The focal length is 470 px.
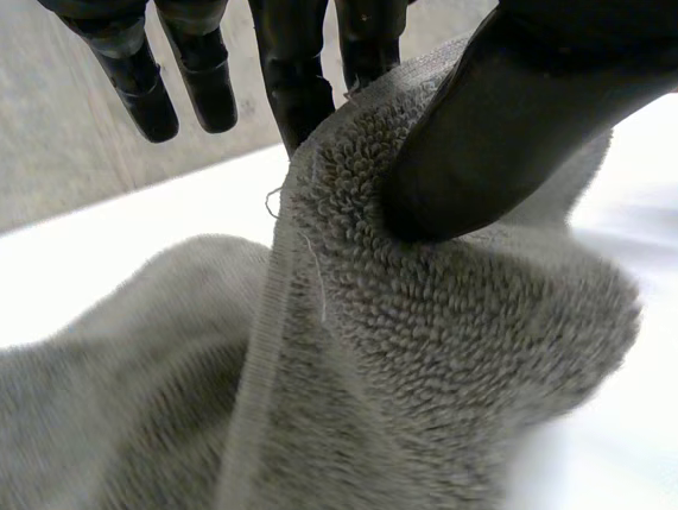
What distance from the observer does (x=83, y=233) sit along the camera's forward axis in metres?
0.55

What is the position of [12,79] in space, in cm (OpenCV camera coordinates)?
(-39.4, -21.2, 57.5)

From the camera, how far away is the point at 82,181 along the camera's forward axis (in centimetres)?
64.6

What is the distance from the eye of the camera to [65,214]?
25.09 inches

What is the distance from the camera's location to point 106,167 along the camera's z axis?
0.66m

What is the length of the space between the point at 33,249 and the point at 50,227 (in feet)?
0.25

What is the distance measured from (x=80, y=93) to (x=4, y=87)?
8.0 cm

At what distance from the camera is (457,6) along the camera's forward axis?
3.202 feet

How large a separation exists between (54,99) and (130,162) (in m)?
0.12

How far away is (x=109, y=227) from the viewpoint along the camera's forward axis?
0.56m

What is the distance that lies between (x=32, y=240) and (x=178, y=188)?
0.19 meters

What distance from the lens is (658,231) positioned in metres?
0.32

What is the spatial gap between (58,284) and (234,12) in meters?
0.49

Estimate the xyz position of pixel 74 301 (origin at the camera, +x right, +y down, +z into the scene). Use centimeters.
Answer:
(-21.8, 3.8, 38.9)

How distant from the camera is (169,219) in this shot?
540mm

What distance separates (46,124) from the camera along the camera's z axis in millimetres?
607

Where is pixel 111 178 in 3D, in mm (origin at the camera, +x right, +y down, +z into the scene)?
(-321, -107, 668)

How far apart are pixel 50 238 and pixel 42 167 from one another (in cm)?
11.9
